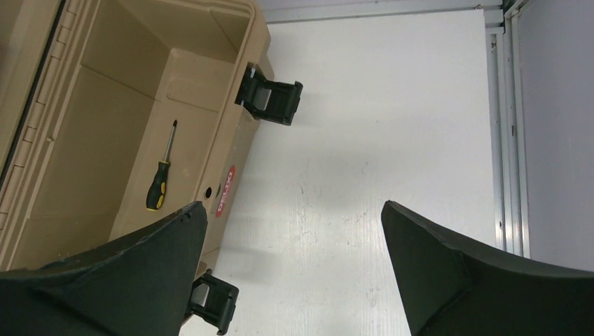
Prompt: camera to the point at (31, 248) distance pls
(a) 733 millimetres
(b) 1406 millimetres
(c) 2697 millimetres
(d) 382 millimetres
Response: (d)

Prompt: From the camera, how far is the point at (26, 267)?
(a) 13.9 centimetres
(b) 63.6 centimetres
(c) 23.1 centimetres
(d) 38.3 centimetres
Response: (d)

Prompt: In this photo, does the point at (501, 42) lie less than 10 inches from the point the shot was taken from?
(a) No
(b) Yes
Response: (a)

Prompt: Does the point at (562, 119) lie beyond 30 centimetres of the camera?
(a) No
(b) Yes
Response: (b)

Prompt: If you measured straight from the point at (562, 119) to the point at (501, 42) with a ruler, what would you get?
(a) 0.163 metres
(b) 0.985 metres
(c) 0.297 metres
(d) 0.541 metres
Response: (a)

